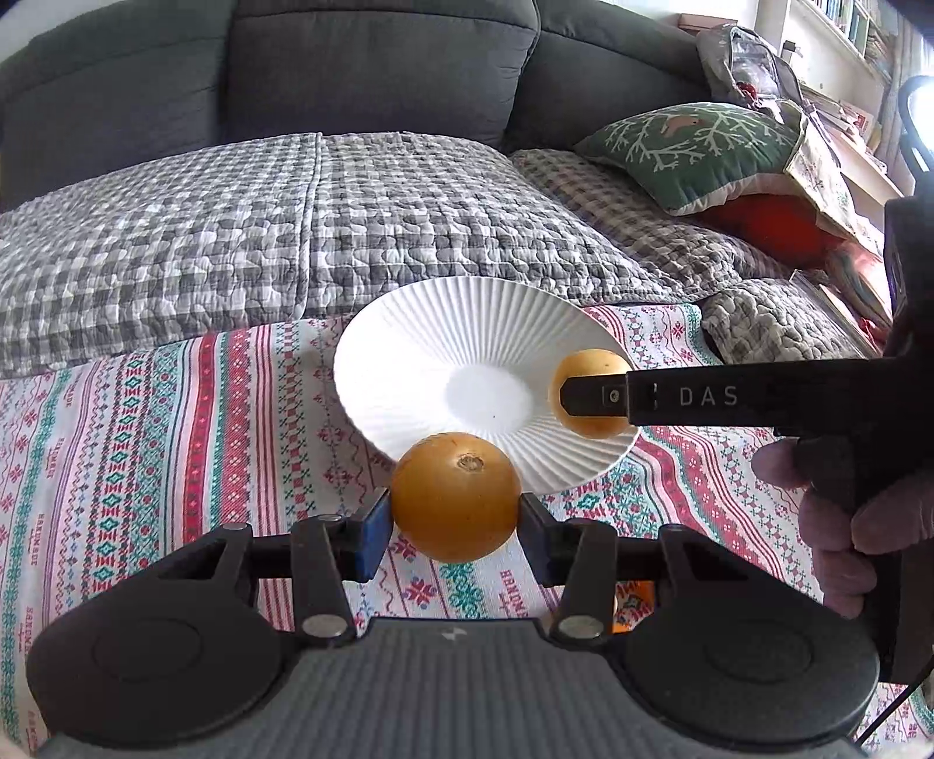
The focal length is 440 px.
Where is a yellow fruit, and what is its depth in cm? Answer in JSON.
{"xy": [455, 488], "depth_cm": 13.4}
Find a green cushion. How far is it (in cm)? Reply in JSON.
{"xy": [695, 156], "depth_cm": 44.1}
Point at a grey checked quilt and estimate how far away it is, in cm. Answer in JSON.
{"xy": [293, 225], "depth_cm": 34.6}
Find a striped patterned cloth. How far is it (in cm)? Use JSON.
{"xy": [124, 457], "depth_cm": 23.4}
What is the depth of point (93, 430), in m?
0.24
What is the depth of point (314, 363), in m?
0.30
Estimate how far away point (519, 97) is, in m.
0.70
